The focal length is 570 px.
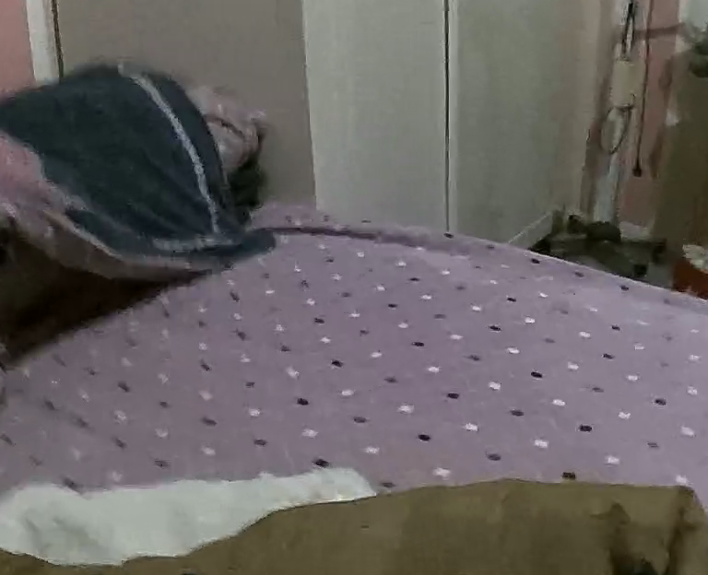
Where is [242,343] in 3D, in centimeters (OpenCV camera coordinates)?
(-9.9, 4.7, 50.0)

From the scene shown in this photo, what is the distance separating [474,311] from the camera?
0.518 m

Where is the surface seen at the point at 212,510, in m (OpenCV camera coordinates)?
(-0.081, 0.120, 0.292)

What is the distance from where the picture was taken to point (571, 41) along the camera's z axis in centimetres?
167.0

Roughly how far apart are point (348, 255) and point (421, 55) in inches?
18.49

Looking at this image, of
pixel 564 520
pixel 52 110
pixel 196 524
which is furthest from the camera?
pixel 52 110

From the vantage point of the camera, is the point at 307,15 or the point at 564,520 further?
the point at 307,15

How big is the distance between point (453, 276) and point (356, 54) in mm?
386

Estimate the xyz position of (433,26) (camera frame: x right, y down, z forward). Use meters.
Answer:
(0.125, -0.467, 0.921)

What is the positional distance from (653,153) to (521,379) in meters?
1.800

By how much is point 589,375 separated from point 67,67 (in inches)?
39.87

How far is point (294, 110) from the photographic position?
72.0 centimetres

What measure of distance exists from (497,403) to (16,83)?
1003 millimetres

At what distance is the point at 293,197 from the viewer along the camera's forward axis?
77.6 cm

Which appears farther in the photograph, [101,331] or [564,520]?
[101,331]

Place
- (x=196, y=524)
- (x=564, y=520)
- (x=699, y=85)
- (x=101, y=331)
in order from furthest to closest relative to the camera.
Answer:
(x=699, y=85)
(x=101, y=331)
(x=196, y=524)
(x=564, y=520)

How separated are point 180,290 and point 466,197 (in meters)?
0.738

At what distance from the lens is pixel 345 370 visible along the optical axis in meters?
0.452

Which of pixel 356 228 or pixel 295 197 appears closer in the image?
pixel 356 228

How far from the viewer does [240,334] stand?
0.515m

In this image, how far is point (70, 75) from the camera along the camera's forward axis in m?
0.795

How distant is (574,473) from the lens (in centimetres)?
32.8

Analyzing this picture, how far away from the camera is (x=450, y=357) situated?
458 millimetres
